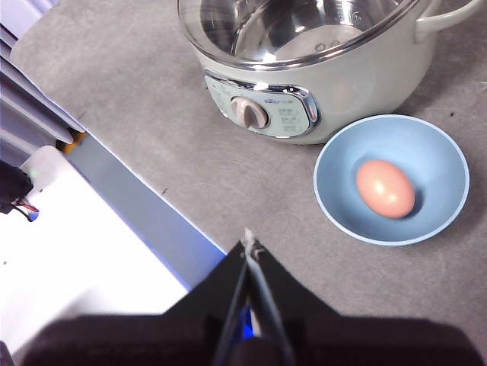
<question>Sweeping your gaze from the left side of the picture, which of the lid or the egg near 384,187 would you notice later?</question>
<answer>the egg</answer>
<question>After releasing the egg near 384,187, which way in the camera image should the wrist move to get to the lid, left or right?</question>
<answer>left</answer>
<question>If the photo is trimmed a little at a time from the top, which of the egg near 384,187 or the lid gets cut off first?</question>
<answer>the lid</answer>
